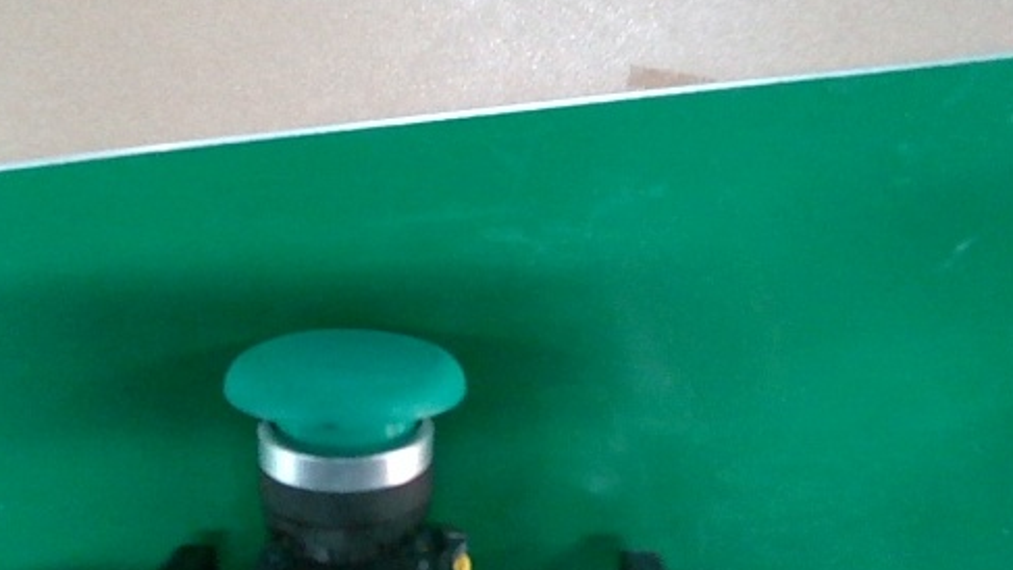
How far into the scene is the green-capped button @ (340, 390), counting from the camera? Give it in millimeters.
135 millimeters
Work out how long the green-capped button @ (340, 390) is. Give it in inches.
1.6 inches
